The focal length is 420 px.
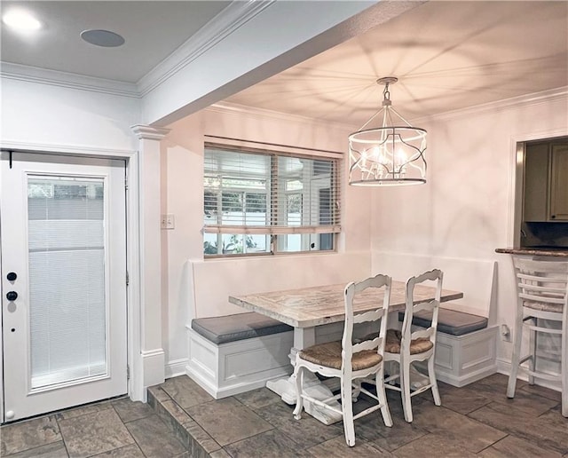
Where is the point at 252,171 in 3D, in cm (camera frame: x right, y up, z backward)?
(-30, 54, -396)

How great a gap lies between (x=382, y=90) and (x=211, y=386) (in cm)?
258

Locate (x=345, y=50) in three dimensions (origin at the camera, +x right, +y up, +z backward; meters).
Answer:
(0.36, 1.04, -2.46)

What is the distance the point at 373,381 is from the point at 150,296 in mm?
1834

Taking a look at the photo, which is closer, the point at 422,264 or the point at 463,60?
the point at 463,60

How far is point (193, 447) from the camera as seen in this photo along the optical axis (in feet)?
8.24

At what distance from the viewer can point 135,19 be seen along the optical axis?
2111mm

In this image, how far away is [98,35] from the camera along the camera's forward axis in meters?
2.31

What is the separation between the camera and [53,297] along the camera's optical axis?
305 cm

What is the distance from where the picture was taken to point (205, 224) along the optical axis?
3666mm

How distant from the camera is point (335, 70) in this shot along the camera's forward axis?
2.81 m

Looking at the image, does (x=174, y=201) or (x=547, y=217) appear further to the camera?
(x=547, y=217)

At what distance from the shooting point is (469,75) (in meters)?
2.96

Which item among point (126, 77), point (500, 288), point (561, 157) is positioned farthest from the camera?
point (561, 157)

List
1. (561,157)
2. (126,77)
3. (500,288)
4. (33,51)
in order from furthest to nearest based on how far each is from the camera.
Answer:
(561,157), (500,288), (126,77), (33,51)

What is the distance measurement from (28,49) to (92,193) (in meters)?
1.04

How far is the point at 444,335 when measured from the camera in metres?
3.46

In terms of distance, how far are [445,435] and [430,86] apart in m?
2.42

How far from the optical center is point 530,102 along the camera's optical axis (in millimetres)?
3500

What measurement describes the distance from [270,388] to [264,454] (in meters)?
0.83

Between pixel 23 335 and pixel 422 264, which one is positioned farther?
pixel 422 264

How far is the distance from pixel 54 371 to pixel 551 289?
3597mm

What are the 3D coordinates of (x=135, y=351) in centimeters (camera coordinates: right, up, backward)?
(-116, -96, -330)
